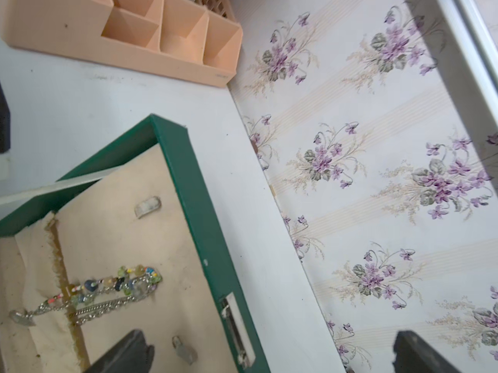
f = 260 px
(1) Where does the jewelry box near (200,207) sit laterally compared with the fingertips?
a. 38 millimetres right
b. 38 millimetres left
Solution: b
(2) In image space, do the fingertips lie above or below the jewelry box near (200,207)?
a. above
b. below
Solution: b
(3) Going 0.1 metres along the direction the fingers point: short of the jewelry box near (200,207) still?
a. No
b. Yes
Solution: a
